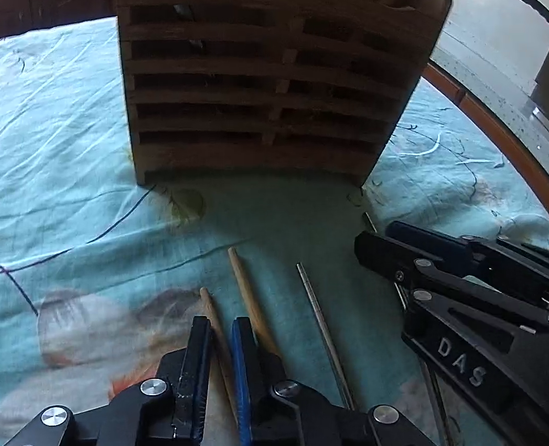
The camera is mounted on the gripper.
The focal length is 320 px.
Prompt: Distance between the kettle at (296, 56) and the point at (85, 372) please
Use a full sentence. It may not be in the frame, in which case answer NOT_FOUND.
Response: NOT_FOUND

Prompt: Give the pixel coordinates of the holder. It may not be in the frame, in which case answer NOT_FOUND.
Response: (264, 84)

Prompt: Can you estimate how far the point at (220, 370) is from the wooden chopstick at (207, 303)? Use a full sentence. It may not be in the frame, in which case answer NOT_FOUND.
Response: The point at (220, 370) lies at a distance from the wooden chopstick at (207, 303) of about 29 mm.

